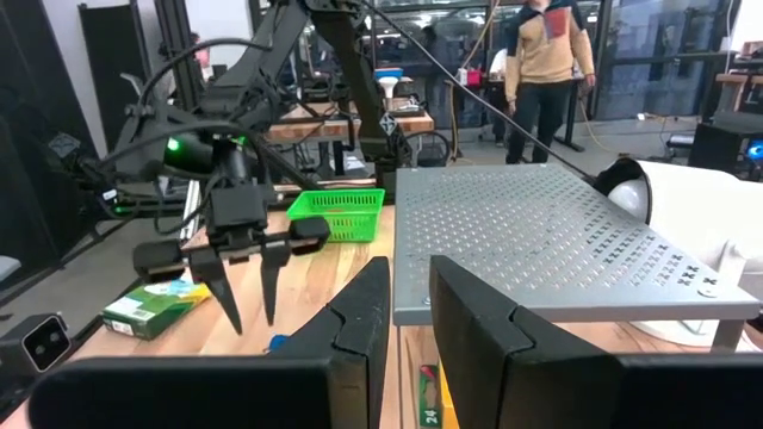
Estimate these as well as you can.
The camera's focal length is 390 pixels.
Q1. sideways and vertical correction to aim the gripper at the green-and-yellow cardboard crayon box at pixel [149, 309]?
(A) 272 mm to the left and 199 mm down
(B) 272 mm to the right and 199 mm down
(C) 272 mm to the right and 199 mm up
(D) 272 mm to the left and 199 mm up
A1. (A)

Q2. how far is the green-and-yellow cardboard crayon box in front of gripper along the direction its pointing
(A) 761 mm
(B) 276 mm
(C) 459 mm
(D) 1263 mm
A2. (B)

